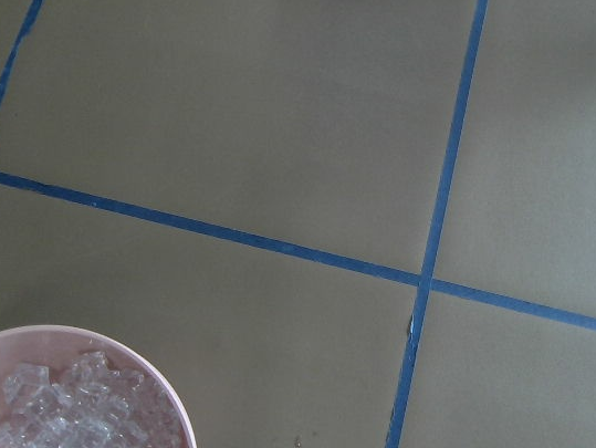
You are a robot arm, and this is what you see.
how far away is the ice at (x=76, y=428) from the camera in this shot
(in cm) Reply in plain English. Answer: 36.9 cm, roughly.
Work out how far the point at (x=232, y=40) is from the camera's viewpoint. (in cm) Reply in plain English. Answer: Depth: 47.3 cm.
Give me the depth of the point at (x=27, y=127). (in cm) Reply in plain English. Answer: Roughly 45.6 cm from the viewpoint.
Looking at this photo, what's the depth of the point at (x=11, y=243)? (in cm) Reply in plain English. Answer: Maybe 43.8 cm.
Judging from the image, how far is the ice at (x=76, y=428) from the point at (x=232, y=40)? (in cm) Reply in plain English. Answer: 34.4 cm or so.
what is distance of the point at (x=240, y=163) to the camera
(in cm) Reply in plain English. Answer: Its depth is about 45.1 cm.
